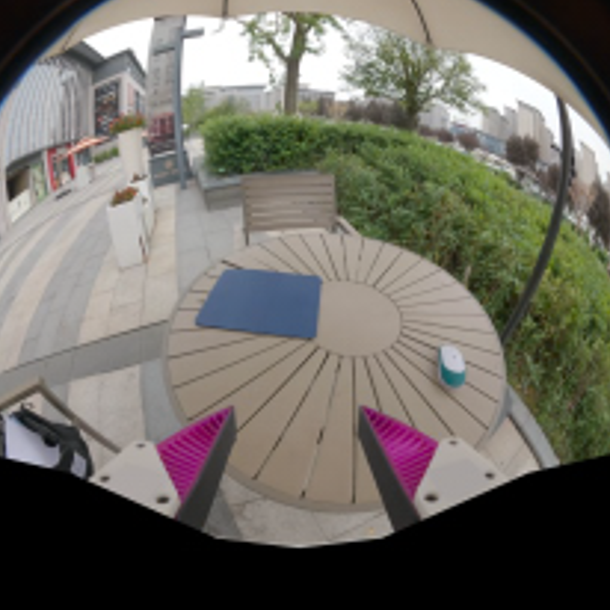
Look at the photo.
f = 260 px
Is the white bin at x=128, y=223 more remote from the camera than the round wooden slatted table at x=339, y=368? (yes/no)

yes

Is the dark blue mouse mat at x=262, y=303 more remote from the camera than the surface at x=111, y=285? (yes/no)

no

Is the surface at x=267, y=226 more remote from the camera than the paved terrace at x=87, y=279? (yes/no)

no

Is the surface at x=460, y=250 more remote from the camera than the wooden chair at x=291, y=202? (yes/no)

yes

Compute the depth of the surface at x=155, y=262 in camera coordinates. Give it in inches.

79.8 inches

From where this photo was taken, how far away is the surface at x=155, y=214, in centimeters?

296.0 centimeters

